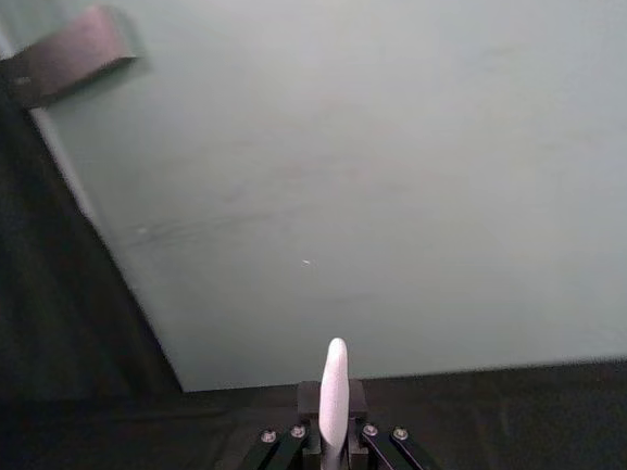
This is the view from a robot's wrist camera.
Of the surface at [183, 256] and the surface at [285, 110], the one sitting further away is the surface at [183, 256].
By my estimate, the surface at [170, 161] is 78.9 centimeters from the camera.
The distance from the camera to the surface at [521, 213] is 66.4 centimeters.
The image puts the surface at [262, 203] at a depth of 77.1 centimeters.
